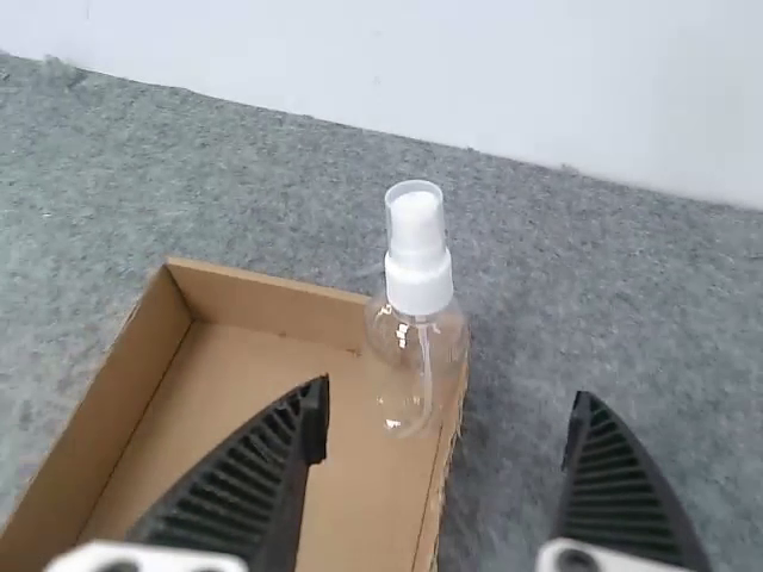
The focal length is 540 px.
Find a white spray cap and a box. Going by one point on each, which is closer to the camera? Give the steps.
White spray cap: pixel (417, 261), depth ≈ 17.3 cm
Box: pixel (216, 340), depth ≈ 30.4 cm
Comparison: 17.3 < 30.4
Answer: white spray cap
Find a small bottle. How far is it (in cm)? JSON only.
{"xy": [403, 310], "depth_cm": 18.8}
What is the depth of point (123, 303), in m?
0.318
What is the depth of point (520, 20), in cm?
31.6
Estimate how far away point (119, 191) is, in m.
0.369
